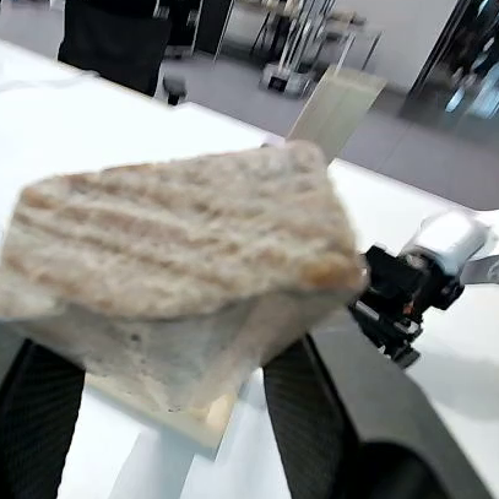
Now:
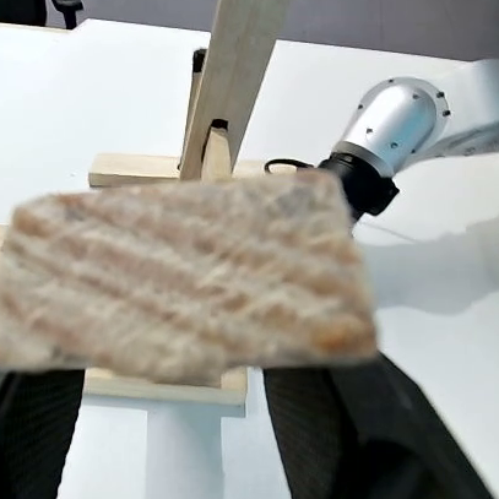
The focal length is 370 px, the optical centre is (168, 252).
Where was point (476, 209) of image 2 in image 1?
[488, 348]
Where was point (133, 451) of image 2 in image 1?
[110, 431]
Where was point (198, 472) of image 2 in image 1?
[160, 469]
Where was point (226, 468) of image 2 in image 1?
[185, 476]
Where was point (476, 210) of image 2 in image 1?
[487, 349]
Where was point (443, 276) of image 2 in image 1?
[438, 393]
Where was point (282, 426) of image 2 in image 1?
on the gripper
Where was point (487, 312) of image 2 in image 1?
[473, 437]
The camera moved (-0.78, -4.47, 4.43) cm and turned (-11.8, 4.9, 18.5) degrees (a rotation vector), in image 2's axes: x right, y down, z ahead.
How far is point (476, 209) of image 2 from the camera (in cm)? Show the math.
In image 1: (488, 348)
Lens distortion: small
With the camera's turn undone = (488, 348) rotated by (11.8, -4.9, -18.5) degrees = (437, 174)
Shift in x = 437 − 476 = -39 px
Pixels from centre = 437 − 168 = 269 px
Depth = (focal length × move right − pixels from centre × move ahead) ÷ shift = (370 × (-0.78) − 269 × 4.43) ÷ (-39) = (-288.6 − 1191.67) ÷ (-39) = -1480.27 ÷ (-39) = 38.0 cm
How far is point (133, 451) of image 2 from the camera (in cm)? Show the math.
In image 1: (110, 431)
Lens distortion: small
With the camera's turn undone = (110, 431) rotated by (11.8, -4.9, -18.5) degrees = (128, 360)
Shift in y = 360 − 451 = -91 px
Pixels from centre = 360 − 252 = 108 px
Depth = (focal length × move down − pixels from centre × move ahead) ÷ shift = (370 × (-4.47) − 108 × 4.43) ÷ (-91) = (-1653.9 − 478.44) ÷ (-91) = -2132.34 ÷ (-91) = 23.4 cm
